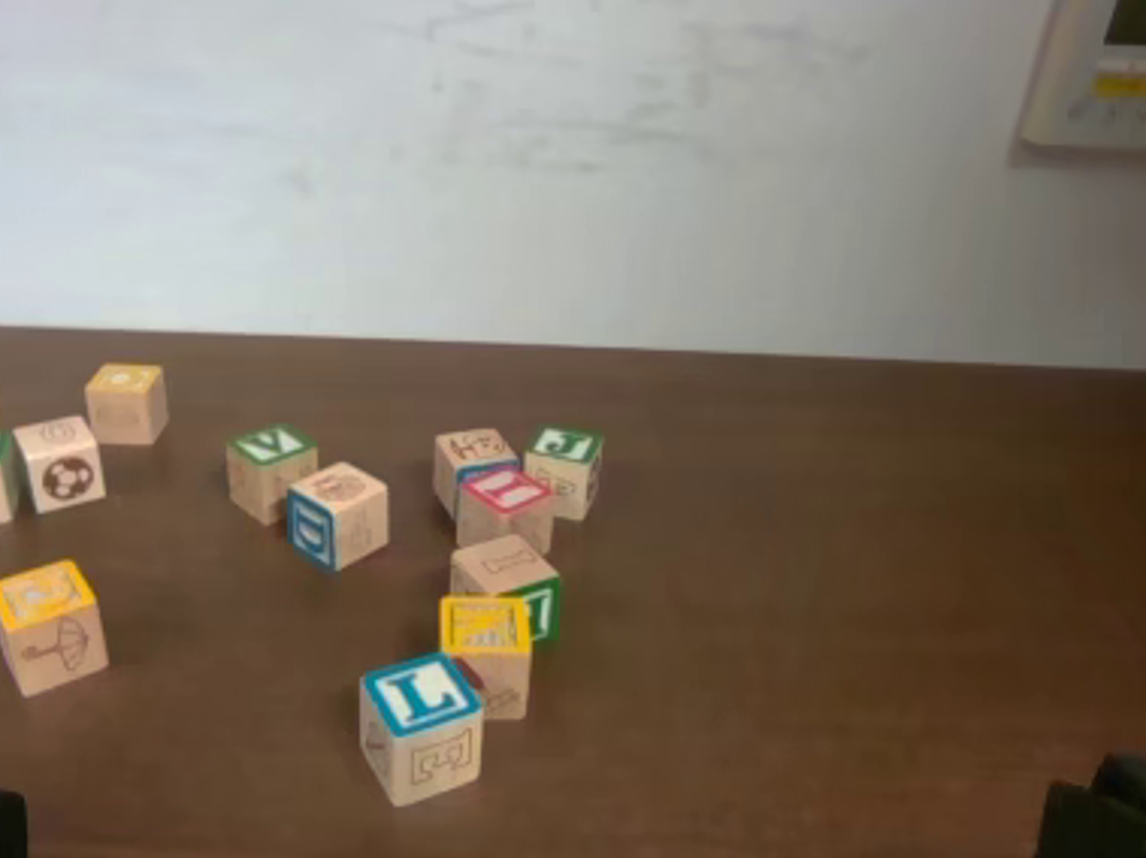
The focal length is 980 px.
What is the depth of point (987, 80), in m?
0.549
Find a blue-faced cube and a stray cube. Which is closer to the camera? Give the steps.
Blue-faced cube: at (337, 499), depth: about 40.1 cm
Stray cube: at (421, 726), depth: about 29.3 cm
Compare the depths: 29.3 < 40.1
Closer: stray cube
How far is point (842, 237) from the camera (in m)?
0.594
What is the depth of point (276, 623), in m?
0.379
